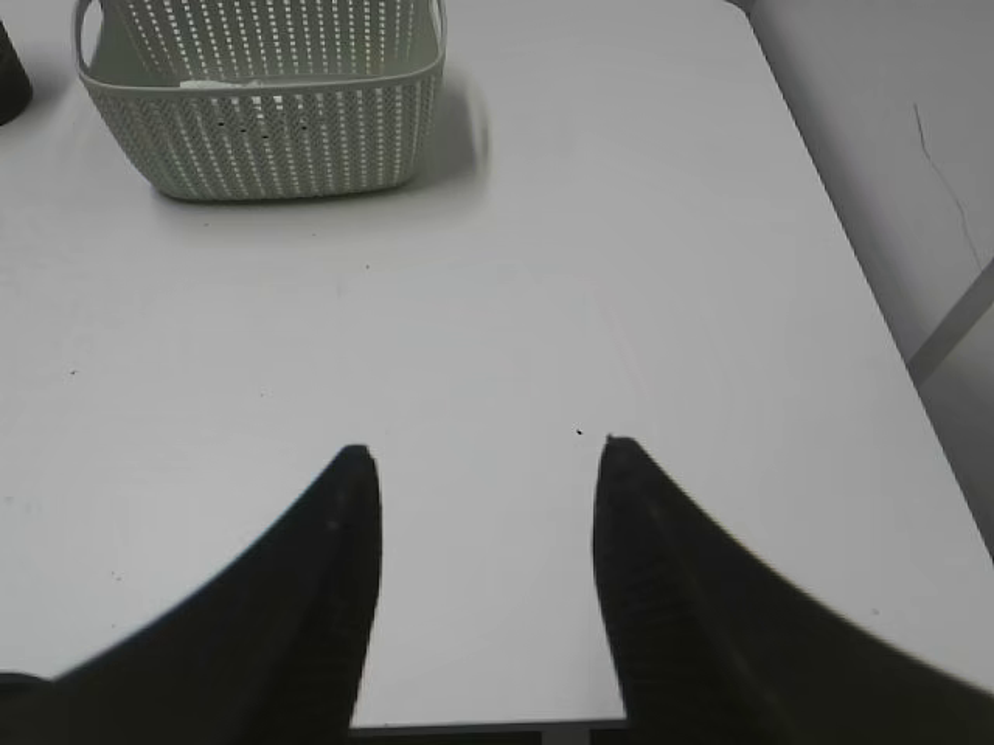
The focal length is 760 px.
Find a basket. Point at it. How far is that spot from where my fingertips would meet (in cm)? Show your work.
Where the fingertips would meet: at (493, 504), depth ≈ 12.1 cm
Basket: at (233, 100), depth ≈ 41.2 cm
Ahead = object depth - fingertip depth = 41.2 - 12.1 = 29.1 cm
Right of the fingertips ≈ -14.2 cm
Down from the fingertips ≈ -15.7 cm
Total distance = sqrt(ahead^2 + right^2 + down^2) = sqrt(29.1^2 + (-14.2)^2 + (-15.7)^2) = 36.0 cm
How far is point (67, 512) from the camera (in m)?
0.355
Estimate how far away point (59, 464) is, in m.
0.369
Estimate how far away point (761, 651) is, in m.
0.068
